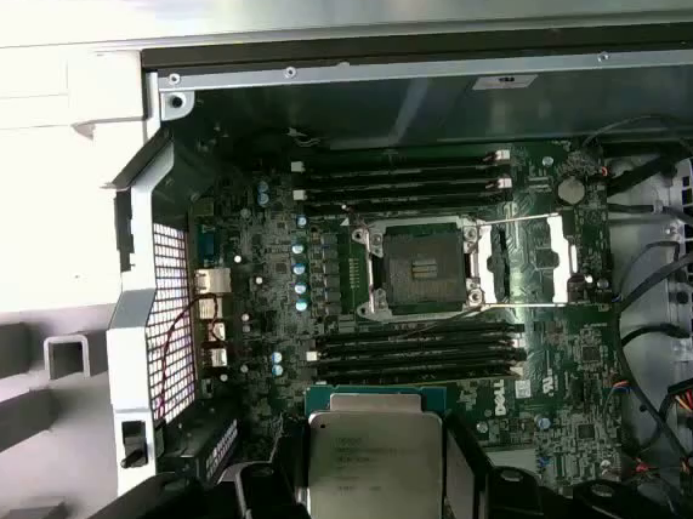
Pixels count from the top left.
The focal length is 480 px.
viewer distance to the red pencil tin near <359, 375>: not in the image
the chip near <374, 469> distance from viewpoint: 5.8 in
the spot at <317, 83> camera distance: 8.2 in
estimated 3D distance, the spot at <618, 405> to the spot at <323, 178>: 11.0 in
